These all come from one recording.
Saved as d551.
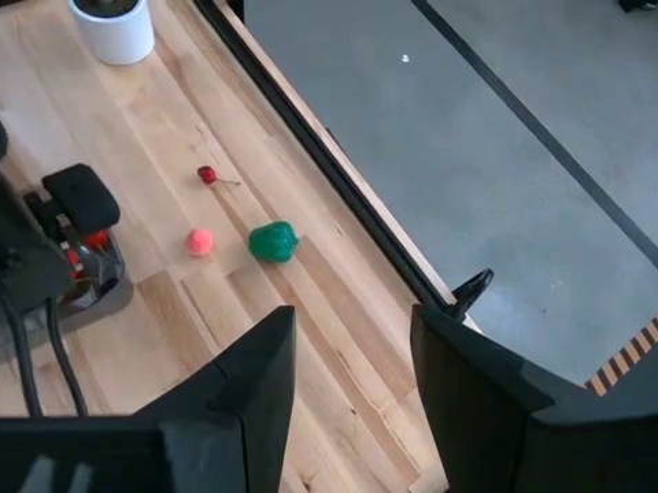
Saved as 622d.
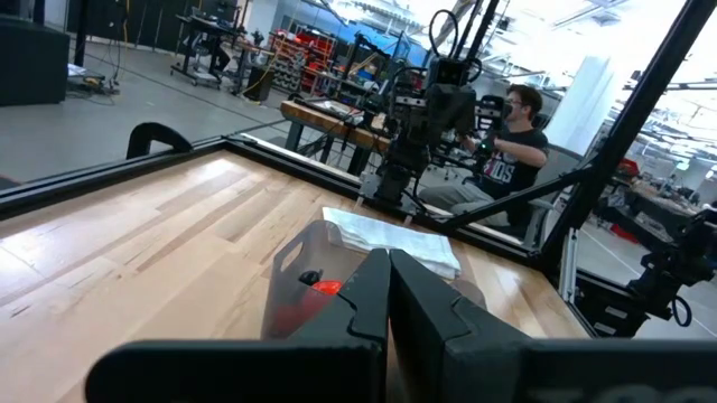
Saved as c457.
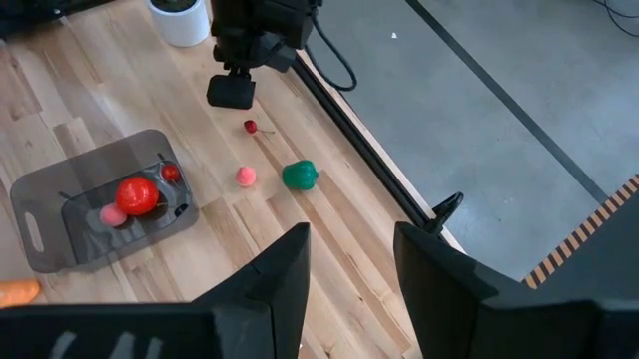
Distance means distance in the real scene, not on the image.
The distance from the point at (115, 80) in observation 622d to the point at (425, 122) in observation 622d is 463 cm.
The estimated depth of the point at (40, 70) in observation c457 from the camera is 56 cm.
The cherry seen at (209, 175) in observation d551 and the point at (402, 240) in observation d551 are 26 cm apart.
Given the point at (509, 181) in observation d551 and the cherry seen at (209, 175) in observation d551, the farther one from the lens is the point at (509, 181) in observation d551.
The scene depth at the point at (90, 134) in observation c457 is 53 cm.
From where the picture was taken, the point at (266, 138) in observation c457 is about 57 cm away.
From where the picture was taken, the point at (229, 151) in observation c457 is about 55 cm away.
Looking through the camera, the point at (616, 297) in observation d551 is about 164 cm away.
